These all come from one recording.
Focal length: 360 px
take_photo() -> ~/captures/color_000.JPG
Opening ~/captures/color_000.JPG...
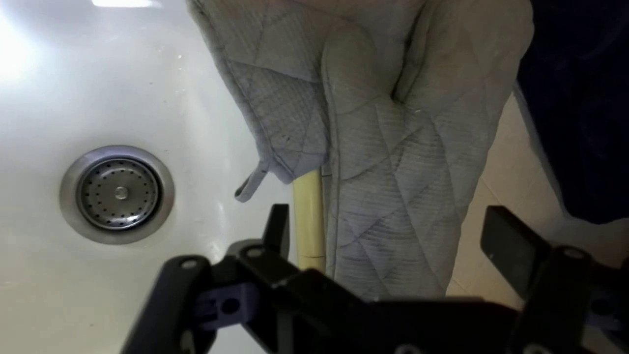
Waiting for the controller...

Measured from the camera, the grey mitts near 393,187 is 10.7 in away.
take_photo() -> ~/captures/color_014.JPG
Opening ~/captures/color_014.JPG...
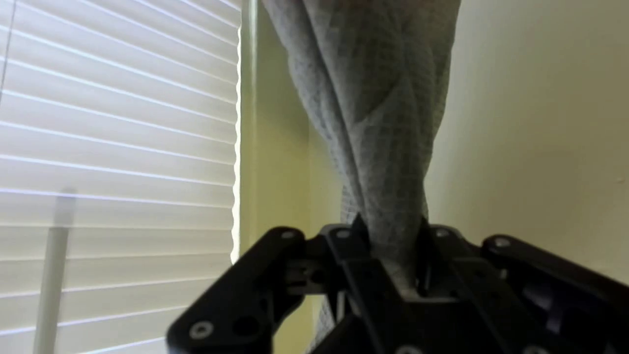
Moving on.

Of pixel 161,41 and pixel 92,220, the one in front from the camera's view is pixel 92,220.
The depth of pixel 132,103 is 11.4 in.
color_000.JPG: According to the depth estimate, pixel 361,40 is 10.4 in from the camera.
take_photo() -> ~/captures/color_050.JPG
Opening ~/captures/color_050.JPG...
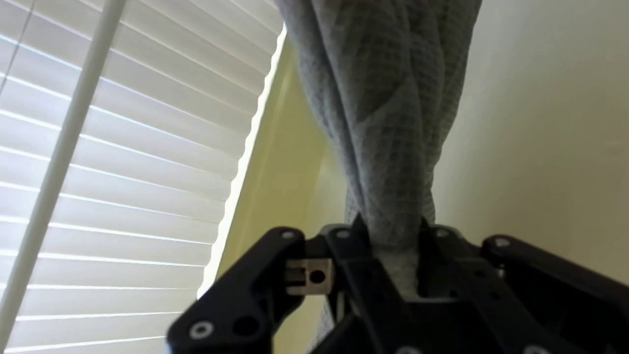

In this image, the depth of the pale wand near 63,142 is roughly 9.3 in.
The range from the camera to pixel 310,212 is 15.9 in.
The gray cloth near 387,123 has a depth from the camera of 4.5 in.
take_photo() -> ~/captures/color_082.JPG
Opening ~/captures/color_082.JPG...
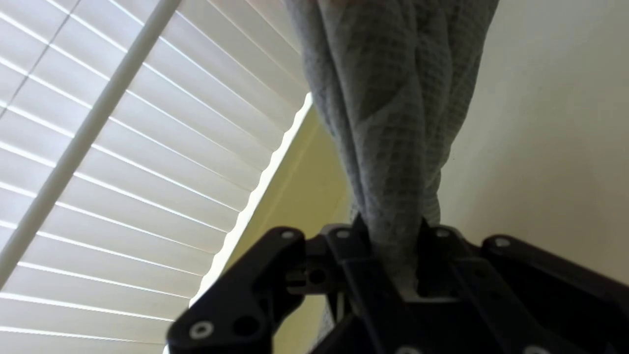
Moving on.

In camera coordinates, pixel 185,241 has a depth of 11.6 in.
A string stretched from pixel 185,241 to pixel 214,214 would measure 1.2 in.
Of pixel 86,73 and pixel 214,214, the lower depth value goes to pixel 86,73.
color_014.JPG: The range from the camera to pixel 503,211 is 10.9 in.
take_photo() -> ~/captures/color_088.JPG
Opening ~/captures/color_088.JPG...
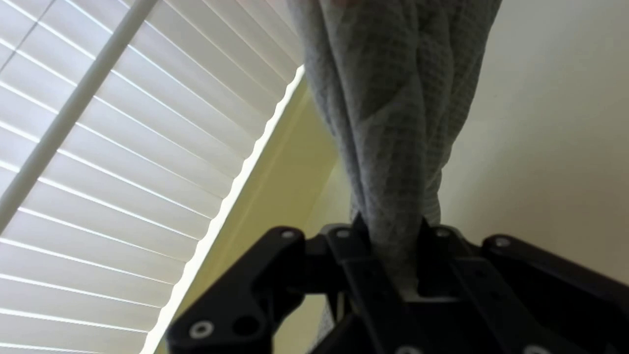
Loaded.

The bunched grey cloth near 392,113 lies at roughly 4.5 in from the camera.
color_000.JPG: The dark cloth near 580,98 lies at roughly 14.4 in from the camera.
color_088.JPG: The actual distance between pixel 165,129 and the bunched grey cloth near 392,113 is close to 8.5 in.
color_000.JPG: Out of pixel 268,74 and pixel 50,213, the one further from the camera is pixel 50,213.
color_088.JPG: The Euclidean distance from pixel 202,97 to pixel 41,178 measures 4.8 in.
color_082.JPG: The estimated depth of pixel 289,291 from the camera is 4.1 in.
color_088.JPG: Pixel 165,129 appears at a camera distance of 10.9 in.
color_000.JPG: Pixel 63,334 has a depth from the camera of 15.4 in.
